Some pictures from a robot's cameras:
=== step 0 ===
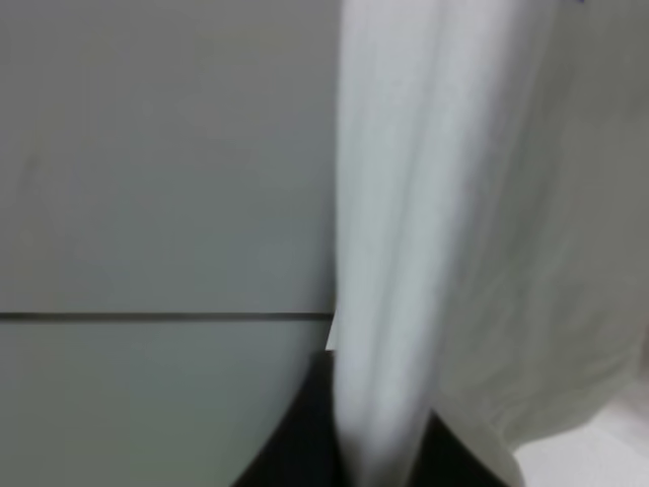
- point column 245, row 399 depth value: 42.5 cm
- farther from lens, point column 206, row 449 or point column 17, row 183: point column 206, row 449
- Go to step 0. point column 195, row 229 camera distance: 36.3 cm
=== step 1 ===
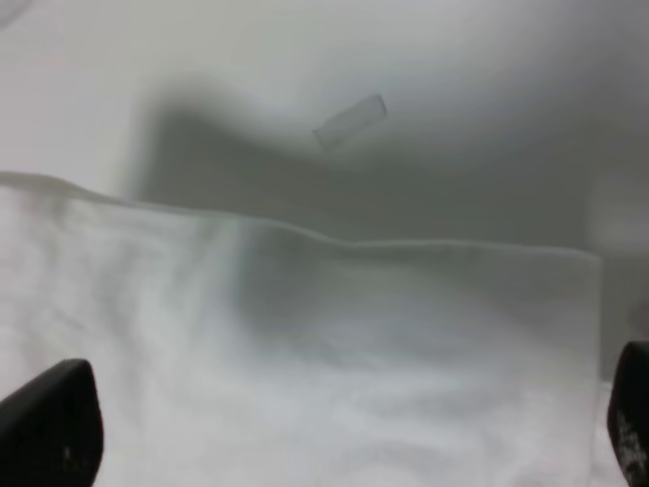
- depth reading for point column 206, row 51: 22.8 cm
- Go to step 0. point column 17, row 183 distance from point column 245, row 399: 20.3 cm
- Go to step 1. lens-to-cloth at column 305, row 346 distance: 22.3 cm
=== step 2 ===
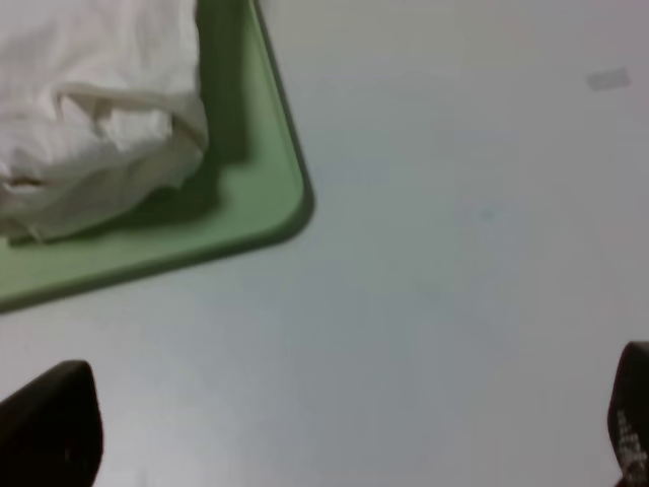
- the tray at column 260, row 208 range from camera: 39.3 cm
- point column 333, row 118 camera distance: 42.4 cm
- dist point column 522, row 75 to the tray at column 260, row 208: 20.3 cm
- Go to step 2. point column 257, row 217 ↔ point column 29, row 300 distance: 14.6 cm
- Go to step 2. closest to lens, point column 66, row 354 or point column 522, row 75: point column 66, row 354
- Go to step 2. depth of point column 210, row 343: 35.7 cm
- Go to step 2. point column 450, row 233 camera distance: 37.8 cm
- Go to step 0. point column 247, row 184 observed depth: 37.5 cm
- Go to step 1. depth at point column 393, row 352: 22.1 cm
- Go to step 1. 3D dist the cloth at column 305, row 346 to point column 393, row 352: 3.2 cm
